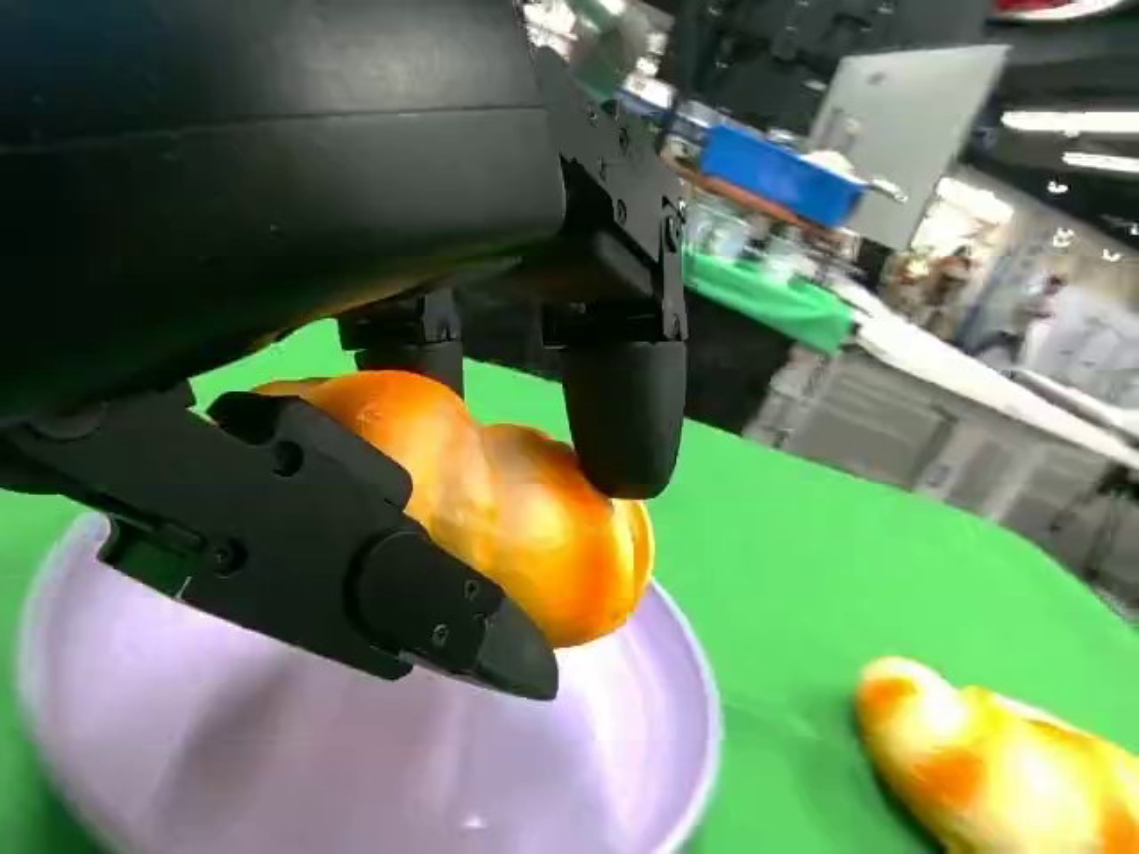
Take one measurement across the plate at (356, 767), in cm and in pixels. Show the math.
Actual size ≈ 17.5 cm
Opposite edges: (18, 672), (717, 762)
Size in pixels = √((717 - 18)² + (762 - 672)²) = 705 px
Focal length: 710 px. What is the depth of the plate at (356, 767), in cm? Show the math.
Depth = focal length × actual size / size in pixels = 710 × 17.5 / 705 = 17.6 cm
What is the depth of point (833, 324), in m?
1.01
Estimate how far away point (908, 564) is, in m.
0.47
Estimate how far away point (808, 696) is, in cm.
29.4
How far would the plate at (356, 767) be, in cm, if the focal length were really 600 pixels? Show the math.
Depth = focal length × actual size / size in pixels = 600 × 17.5 / 705 = 14.9 cm
